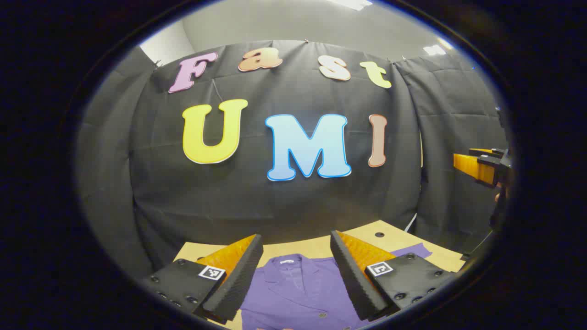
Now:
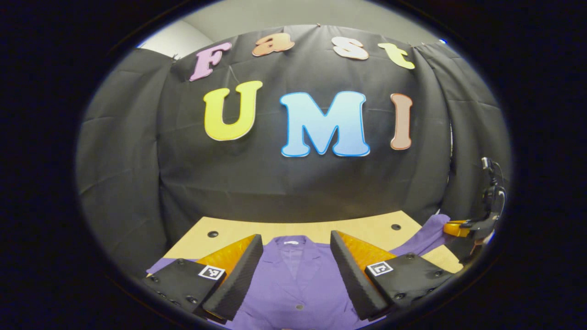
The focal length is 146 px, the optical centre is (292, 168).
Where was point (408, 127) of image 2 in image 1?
[383, 145]
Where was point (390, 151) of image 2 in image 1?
[368, 169]
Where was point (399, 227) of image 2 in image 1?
[382, 234]
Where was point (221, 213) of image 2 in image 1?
[205, 238]
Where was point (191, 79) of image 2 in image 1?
[171, 90]
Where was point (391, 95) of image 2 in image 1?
[370, 116]
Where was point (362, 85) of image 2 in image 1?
[344, 107]
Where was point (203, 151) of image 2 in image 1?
[182, 173]
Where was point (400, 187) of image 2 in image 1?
[378, 199]
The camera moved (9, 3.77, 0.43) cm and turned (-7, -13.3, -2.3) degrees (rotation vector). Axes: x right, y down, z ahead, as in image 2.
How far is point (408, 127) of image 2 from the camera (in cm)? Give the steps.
Same point in image 1: (383, 145)
Lens distortion: too large to triangulate
Depth ≈ 54.1 cm
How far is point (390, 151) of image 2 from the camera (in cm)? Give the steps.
Same point in image 1: (368, 169)
Lens distortion: too large to triangulate
Depth ≈ 59.0 cm
